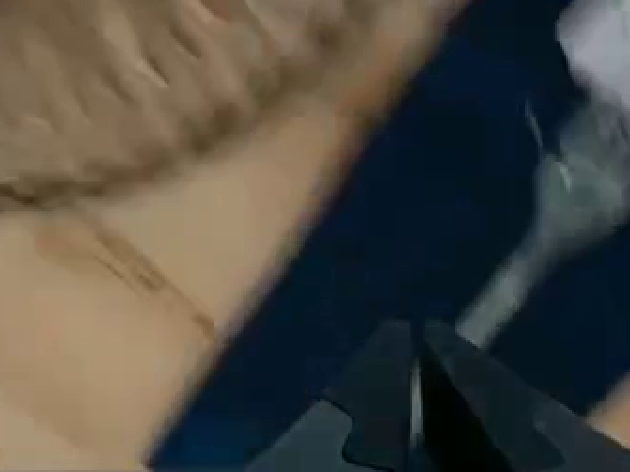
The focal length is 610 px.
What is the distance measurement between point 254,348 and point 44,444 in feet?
0.35

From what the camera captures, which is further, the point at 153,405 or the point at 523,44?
the point at 153,405

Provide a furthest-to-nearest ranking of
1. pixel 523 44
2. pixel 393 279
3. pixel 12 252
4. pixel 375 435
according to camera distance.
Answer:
pixel 12 252
pixel 393 279
pixel 523 44
pixel 375 435

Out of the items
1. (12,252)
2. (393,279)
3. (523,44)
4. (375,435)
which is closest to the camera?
(375,435)

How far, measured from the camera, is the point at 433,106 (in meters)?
0.19

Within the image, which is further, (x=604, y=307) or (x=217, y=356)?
(x=217, y=356)

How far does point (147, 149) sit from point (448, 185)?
0.336 ft

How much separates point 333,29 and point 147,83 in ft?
0.21

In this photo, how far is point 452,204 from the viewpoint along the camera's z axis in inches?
7.81

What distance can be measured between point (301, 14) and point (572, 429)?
6.22 inches

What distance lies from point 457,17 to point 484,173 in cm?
4.9

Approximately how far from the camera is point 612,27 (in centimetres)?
17.4

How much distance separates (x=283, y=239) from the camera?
0.21 meters

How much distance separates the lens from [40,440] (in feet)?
0.86

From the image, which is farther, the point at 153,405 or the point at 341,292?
the point at 153,405

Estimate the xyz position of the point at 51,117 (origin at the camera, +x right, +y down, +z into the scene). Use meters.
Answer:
(-0.090, -0.041, 0.217)

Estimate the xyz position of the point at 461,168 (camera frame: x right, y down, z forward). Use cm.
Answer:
(4.8, -2.2, 19.5)

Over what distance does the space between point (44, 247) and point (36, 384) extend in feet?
0.20

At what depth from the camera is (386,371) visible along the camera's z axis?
81 millimetres

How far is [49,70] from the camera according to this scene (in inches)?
8.40

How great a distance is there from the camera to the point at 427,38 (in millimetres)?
187

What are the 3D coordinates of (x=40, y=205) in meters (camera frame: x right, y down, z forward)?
(-0.100, -0.011, 0.231)

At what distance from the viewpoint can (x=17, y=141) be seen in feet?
0.73
